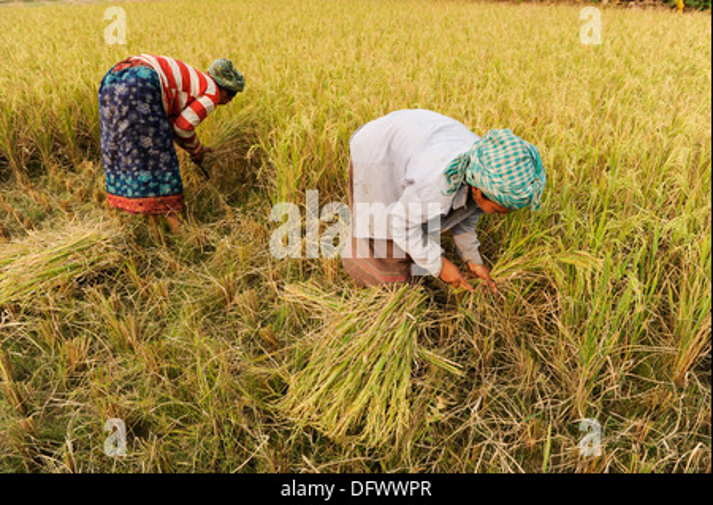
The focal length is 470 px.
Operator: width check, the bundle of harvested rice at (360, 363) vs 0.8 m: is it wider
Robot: No.
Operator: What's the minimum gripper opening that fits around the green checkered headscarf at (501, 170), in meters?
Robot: Around 0.30 m, I'd say.
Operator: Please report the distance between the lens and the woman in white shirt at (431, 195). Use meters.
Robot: Approximately 1.68 m.
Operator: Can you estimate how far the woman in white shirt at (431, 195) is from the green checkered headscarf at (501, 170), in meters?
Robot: Best guess: 0.29 m.
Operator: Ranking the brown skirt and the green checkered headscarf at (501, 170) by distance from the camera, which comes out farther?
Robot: The brown skirt is further away.
